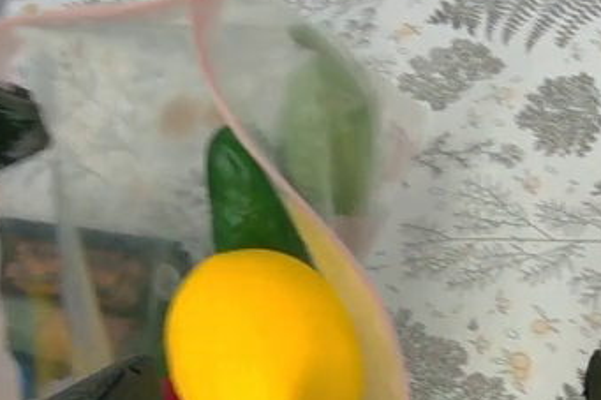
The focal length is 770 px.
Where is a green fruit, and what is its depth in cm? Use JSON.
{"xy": [251, 224], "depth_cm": 25.6}
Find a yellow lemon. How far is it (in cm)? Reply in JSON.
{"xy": [261, 335], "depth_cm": 23.2}
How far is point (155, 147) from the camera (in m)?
0.220
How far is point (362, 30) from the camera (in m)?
0.581
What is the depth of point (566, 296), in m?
0.463
